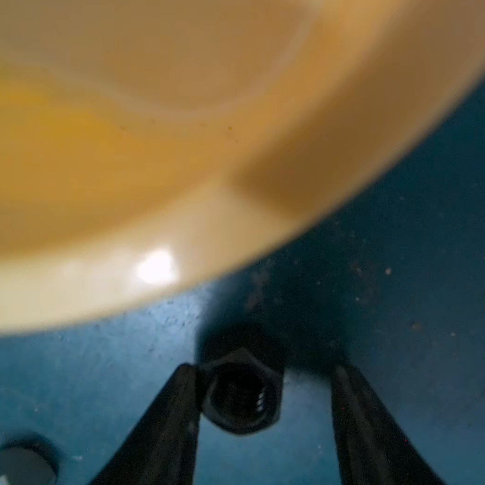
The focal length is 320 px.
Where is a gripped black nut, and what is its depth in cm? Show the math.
Pixel: (242, 358)
Endpoints: (201, 379), (282, 379)
Span in pixels = 282 − 201 = 81 px
True span ≈ 2.2 cm
Distance = focal length × true span / span in pixels = 320 × 2.2 / 81 = 8.7 cm
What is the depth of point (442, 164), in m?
0.08
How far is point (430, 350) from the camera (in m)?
0.09
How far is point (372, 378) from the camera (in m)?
0.10
